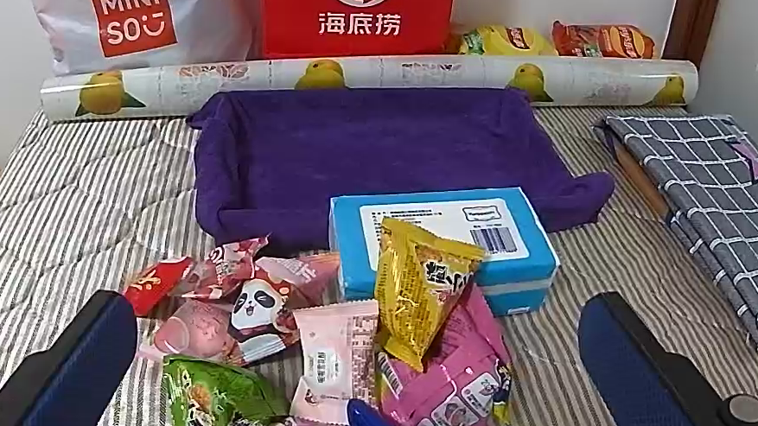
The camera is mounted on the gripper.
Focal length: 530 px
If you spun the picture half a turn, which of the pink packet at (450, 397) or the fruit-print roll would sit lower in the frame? the fruit-print roll
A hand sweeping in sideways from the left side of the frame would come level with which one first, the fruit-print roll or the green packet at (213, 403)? the green packet
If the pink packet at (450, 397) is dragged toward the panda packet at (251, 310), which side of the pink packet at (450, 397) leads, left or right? left
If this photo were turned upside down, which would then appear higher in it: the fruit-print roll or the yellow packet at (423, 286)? the yellow packet
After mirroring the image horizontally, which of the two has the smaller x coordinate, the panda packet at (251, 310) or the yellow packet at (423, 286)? the yellow packet
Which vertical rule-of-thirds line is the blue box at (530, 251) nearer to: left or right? right
